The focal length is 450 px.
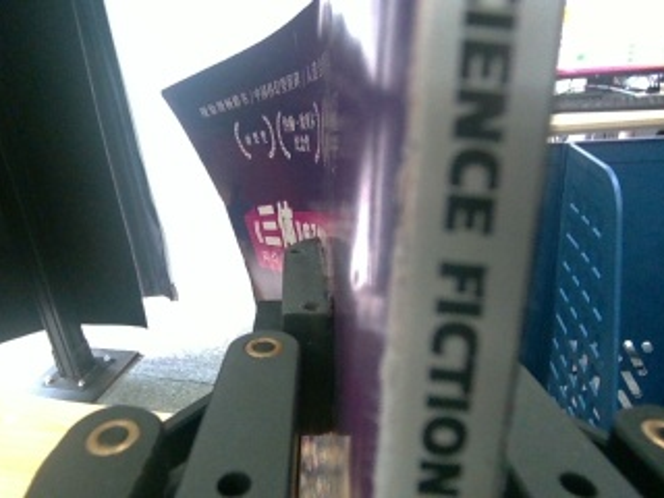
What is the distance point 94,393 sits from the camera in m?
1.40

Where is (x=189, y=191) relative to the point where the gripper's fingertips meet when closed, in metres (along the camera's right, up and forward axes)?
(-0.570, 0.235, 1.658)

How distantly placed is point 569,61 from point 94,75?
152.5 cm

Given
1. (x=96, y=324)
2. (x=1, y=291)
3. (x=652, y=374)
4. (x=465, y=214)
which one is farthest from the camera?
(x=96, y=324)

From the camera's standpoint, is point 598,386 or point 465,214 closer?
point 465,214

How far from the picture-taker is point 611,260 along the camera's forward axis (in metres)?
0.21

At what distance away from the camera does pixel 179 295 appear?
6.418ft

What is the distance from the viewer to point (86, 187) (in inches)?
51.62

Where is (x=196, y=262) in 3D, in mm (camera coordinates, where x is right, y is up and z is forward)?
(-580, -58, 1889)

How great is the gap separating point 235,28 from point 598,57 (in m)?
1.22

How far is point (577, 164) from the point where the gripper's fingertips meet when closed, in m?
0.20

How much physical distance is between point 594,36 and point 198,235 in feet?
5.16

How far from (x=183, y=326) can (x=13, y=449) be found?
1379mm

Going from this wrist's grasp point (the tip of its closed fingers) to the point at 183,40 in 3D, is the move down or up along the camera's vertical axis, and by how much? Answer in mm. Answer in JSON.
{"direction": "up", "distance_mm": 758}

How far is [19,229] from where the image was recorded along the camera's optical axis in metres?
1.31

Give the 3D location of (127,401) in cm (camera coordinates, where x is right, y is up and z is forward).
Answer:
(-64.7, -48.4, 138.4)

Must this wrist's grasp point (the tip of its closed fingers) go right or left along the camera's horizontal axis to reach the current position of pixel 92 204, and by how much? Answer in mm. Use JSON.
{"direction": "left", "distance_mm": 734}

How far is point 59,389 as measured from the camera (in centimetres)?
142.2

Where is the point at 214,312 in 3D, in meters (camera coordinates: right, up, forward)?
(-0.494, -0.266, 1.871)

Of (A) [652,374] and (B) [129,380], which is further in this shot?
(B) [129,380]

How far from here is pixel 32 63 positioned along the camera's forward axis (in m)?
1.19

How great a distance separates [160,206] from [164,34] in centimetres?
64.7

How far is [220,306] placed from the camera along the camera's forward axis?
1917 mm

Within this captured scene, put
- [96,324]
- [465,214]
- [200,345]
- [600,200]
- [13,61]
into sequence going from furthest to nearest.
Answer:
[200,345] → [96,324] → [13,61] → [600,200] → [465,214]

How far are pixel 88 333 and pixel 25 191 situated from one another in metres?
0.67

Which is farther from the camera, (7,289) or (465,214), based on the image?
(7,289)

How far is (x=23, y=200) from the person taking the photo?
1.28m
